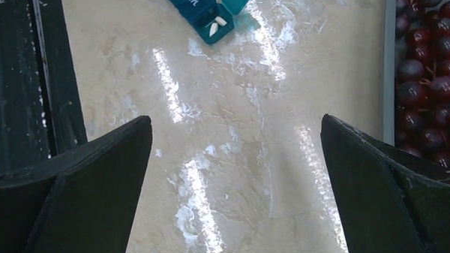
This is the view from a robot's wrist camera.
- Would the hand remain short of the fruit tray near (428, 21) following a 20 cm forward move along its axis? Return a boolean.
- false
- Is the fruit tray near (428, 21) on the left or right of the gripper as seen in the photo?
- Confirmed: right.
